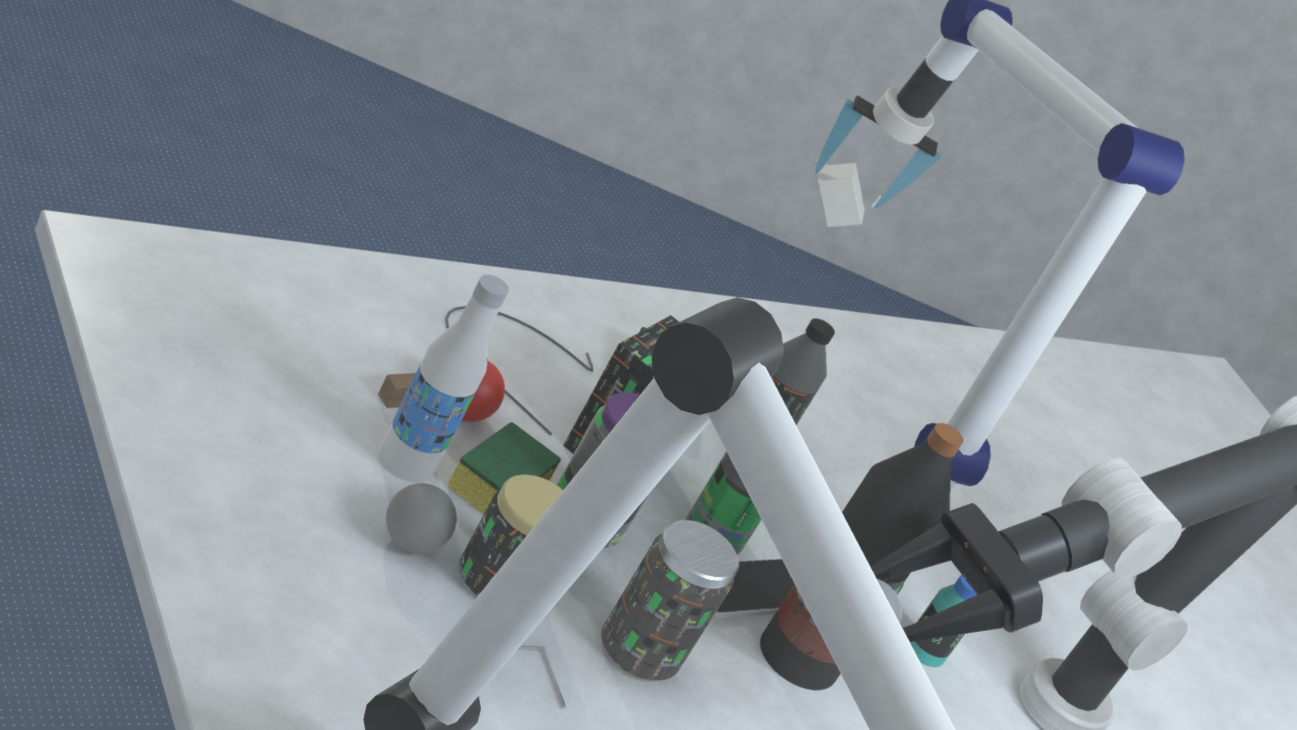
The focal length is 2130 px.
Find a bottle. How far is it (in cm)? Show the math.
Position in the image: (443, 388)
Opposite edges: (421, 364), (476, 391)
Size in pixels = √((476 - 421)² + (391 - 364)²) = 61 px
Real size ≈ 5.9 cm
Depth = focal length · real size / size in pixels = 2130 · 5.9 / 61 = 206.0 cm
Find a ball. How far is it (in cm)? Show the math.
Position in the image: (421, 518)
Opposite edges: (396, 543), (446, 492)
Size in pixels = √((446 - 396)² + (543 - 492)²) = 71 px
Real size ≈ 6.6 cm
Depth = focal length · real size / size in pixels = 2130 · 6.6 / 71 = 198.0 cm
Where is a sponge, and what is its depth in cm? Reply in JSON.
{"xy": [500, 464], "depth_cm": 212.5}
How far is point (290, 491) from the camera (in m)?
2.020
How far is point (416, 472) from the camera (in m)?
2.103
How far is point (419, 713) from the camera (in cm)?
166.9
